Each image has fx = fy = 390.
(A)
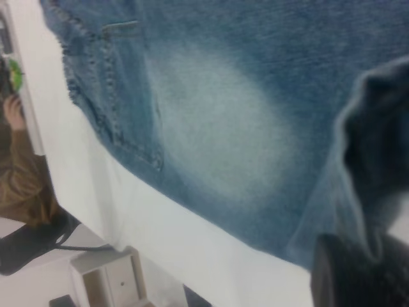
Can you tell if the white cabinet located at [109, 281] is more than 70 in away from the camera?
yep
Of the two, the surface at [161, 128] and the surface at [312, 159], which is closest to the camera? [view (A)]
surface at [312, 159]
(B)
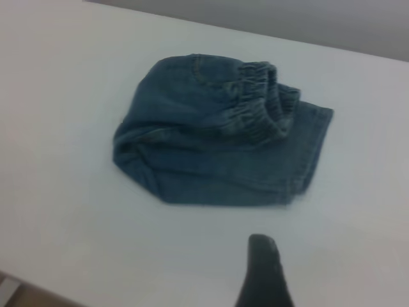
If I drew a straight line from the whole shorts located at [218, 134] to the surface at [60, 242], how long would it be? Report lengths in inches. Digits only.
9.4
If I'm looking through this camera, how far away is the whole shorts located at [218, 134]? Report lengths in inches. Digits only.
20.9
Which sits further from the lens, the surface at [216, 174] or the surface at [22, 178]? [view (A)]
surface at [22, 178]
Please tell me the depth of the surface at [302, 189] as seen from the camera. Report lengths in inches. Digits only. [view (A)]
7.8
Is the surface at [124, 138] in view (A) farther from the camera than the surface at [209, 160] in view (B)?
nope
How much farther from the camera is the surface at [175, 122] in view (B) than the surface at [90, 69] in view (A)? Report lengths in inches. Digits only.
4.7
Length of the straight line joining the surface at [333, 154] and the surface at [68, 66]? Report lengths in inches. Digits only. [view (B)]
18.5
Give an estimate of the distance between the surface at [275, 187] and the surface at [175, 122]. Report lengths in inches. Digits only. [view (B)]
6.3
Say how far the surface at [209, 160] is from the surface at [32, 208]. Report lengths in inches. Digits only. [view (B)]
9.2
